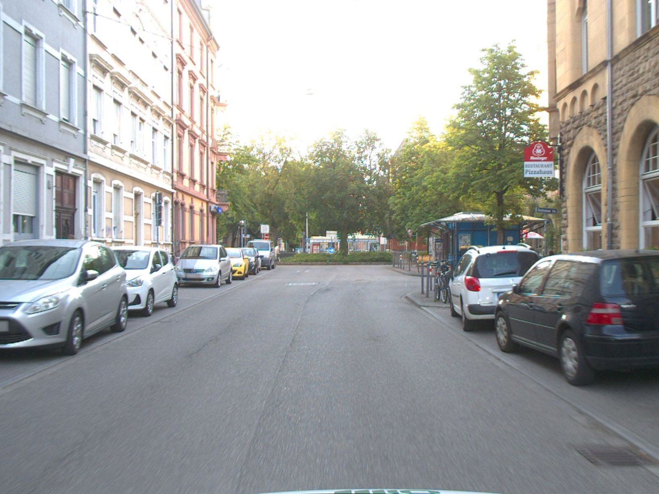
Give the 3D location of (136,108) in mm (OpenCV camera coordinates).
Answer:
(-8647, -5959, 30162)

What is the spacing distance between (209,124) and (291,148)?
45.2 ft

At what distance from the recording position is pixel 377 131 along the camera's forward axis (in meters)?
63.5

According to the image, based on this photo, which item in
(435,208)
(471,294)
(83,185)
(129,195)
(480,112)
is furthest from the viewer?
(435,208)

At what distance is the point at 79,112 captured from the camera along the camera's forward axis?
23226 millimetres

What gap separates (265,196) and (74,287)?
55103 millimetres

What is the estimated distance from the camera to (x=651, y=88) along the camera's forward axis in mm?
12904

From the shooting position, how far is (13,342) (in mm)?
8958

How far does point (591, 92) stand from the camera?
621 inches

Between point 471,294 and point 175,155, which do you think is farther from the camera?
point 175,155

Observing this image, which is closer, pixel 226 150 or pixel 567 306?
pixel 567 306

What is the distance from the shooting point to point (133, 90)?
95.6ft

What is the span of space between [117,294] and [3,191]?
7.87m

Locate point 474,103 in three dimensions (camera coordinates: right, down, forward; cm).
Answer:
(740, -700, 3363)

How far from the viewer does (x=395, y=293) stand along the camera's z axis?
22.2 metres

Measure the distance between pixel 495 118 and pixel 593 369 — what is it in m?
26.1

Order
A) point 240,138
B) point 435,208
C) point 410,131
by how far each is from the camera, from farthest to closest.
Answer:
point 410,131
point 240,138
point 435,208

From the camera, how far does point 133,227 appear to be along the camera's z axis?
29613 mm

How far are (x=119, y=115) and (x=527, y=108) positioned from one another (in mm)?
19561

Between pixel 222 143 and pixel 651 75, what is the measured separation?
40996 mm

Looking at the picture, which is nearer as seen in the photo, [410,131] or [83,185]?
[83,185]

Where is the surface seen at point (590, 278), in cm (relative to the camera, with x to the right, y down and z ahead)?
(291, 33, 731)

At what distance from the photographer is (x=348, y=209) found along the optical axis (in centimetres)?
6333
